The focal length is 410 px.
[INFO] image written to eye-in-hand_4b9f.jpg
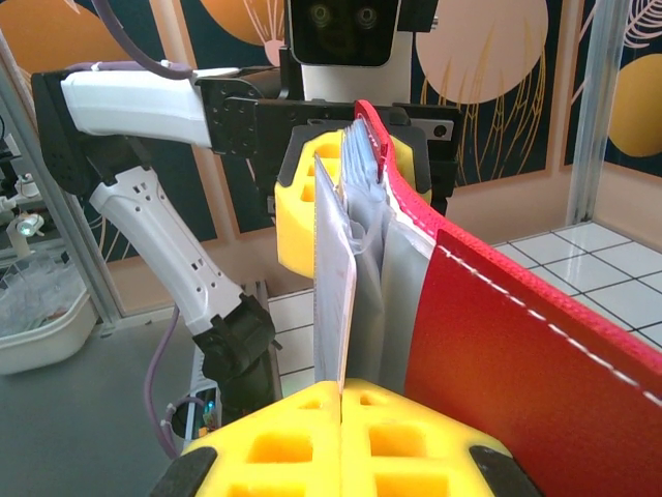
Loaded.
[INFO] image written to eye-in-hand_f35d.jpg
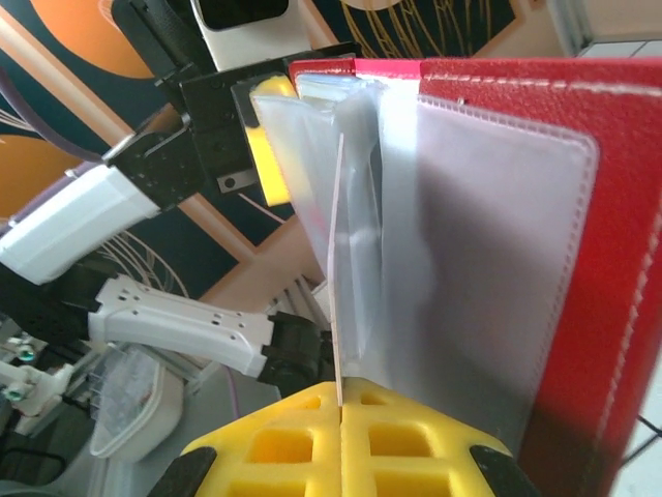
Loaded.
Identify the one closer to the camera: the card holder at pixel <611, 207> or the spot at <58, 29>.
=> The card holder at pixel <611, 207> is in front.
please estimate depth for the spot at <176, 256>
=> 74.7 cm, roughly.
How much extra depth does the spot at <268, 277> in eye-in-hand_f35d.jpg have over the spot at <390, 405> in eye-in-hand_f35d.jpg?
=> Roughly 74.7 cm farther from the camera.
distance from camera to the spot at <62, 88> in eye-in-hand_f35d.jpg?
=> Estimated at 59.1 cm.
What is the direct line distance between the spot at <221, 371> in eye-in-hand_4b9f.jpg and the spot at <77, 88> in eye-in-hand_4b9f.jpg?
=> approx 32.6 cm
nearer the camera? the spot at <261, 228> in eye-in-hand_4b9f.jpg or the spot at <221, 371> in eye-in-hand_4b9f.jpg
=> The spot at <221, 371> in eye-in-hand_4b9f.jpg, by the look of it.
